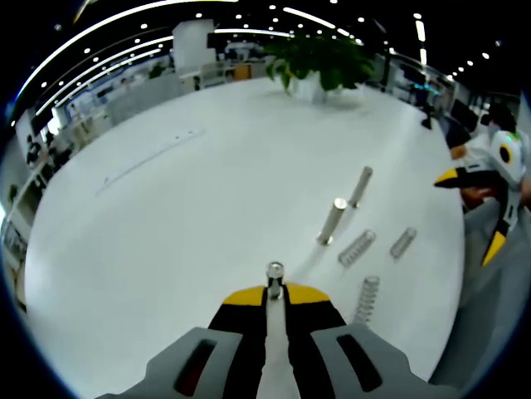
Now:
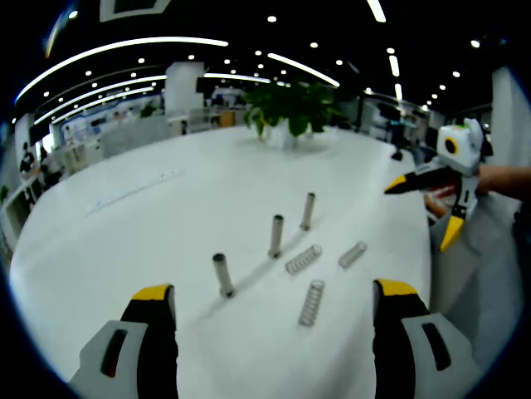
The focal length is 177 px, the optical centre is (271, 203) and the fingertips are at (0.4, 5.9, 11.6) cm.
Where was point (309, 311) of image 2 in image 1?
[365, 312]
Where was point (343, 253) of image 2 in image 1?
[394, 241]
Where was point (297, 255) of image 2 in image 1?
[350, 243]
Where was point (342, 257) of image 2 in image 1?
[394, 245]
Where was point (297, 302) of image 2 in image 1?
[351, 300]
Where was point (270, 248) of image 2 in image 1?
[321, 234]
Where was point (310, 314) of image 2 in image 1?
[365, 315]
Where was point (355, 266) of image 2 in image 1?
[405, 256]
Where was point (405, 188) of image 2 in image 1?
[455, 183]
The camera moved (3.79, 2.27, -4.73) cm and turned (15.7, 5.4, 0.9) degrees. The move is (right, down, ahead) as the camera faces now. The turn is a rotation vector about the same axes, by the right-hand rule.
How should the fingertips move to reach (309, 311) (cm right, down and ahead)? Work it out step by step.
In image 1: (365, 312)
Lens distortion: too large to triangulate
Estimated depth: about 15.0 cm
Right of the camera: about 3.9 cm
Down from the camera: about 10.8 cm
From the fingertips = (right, down, depth) - fingertips = (3.9, 10.8, 15.0) - (0.4, 5.9, 11.6) = (3.5, 4.9, 3.4) cm
Between the fingers? no
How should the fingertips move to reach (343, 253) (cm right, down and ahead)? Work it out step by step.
In image 1: (394, 241)
Lens distortion: too large to triangulate
Estimated depth: about 22.1 cm
Right of the camera: about 9.9 cm
Down from the camera: about 6.9 cm
From the fingertips = (right, down, depth) - fingertips = (9.9, 6.9, 22.1) - (0.4, 5.9, 11.6) = (9.5, 1.0, 10.5) cm
Between the fingers? no
